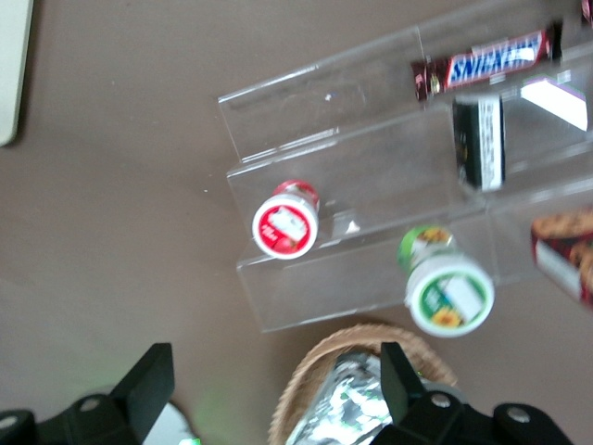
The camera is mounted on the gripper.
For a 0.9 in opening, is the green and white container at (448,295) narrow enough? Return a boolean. False
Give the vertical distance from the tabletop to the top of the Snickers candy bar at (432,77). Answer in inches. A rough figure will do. 2 in.
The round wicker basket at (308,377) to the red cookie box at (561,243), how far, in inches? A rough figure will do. 15 in.
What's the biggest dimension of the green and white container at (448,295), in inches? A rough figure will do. 3 in.
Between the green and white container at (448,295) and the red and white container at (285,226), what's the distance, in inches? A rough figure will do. 5 in.
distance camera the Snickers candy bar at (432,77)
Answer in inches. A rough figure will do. 14 in.
